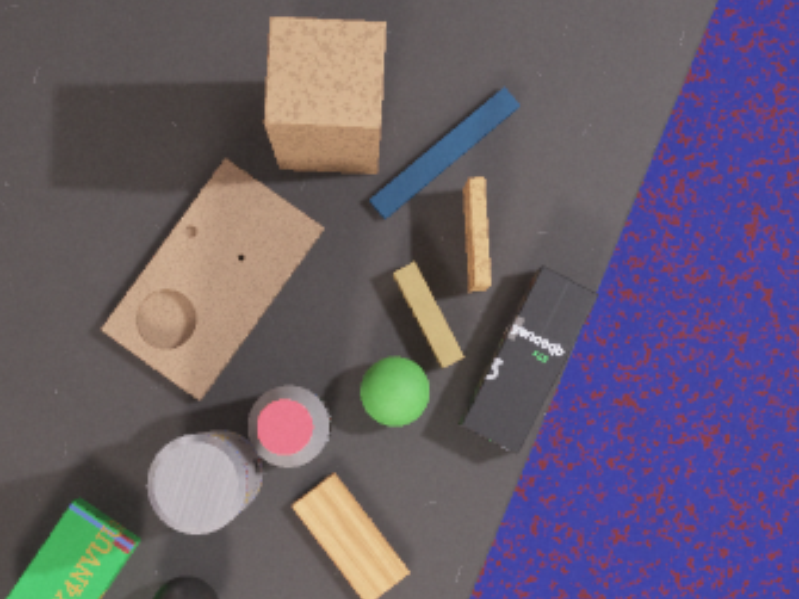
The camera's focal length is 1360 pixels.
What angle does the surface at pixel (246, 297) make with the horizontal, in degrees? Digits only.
0
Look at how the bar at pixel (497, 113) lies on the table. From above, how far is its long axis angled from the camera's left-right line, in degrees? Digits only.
40
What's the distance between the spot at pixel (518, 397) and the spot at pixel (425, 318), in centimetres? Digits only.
7.5
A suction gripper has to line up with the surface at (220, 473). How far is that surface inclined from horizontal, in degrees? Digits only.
1
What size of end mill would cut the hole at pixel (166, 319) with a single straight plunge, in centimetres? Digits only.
3.8
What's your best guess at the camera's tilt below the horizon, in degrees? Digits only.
85
